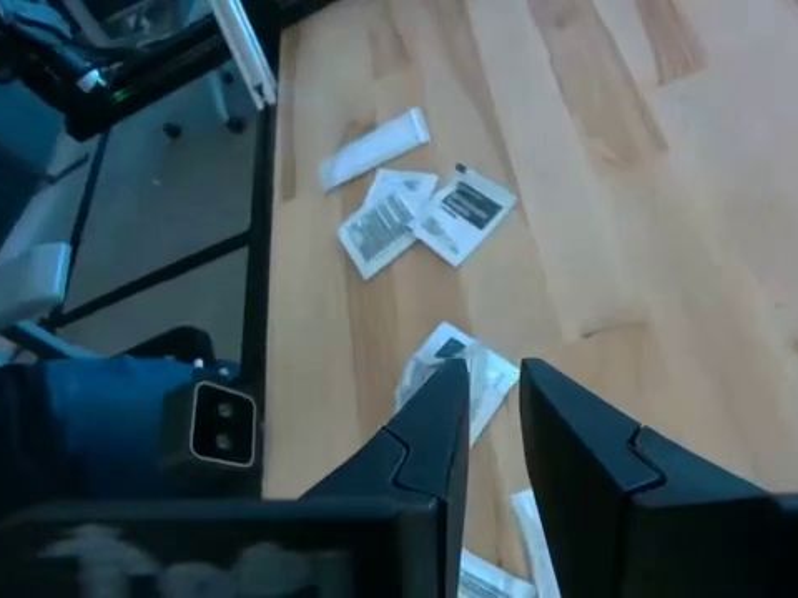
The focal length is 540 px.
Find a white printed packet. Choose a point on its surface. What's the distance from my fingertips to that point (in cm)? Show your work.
Where the fingertips would meet: at (505, 386), depth ≈ 10.9 cm
White printed packet: at (472, 201), depth ≈ 33.7 cm
Forward = object depth − fingertip depth = 33.7 − 10.9 = 22.8 cm
Right of the fingertips ≈ 0.2 cm
Down from the fingertips ≈ -7.6 cm
Total distance = √(forward² + right² + down²) = √(22.8² + 0.2² + (-7.6)²) = 24.0 cm
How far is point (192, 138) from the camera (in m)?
2.170
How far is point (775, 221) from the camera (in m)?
0.259
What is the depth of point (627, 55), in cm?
34.5
